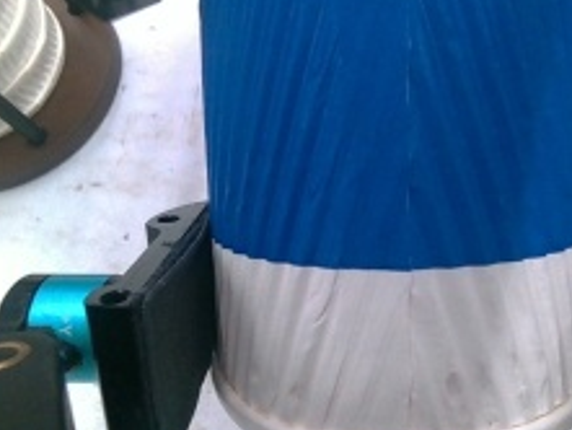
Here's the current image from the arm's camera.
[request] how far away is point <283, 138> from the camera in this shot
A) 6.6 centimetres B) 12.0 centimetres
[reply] A
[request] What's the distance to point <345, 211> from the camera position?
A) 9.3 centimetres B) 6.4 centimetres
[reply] B
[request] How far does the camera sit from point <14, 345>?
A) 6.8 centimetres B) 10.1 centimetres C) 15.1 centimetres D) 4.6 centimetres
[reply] A
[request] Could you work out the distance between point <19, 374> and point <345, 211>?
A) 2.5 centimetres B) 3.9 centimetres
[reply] B
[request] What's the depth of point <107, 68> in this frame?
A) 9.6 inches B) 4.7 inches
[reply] A
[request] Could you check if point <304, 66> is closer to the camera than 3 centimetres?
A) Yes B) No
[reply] B
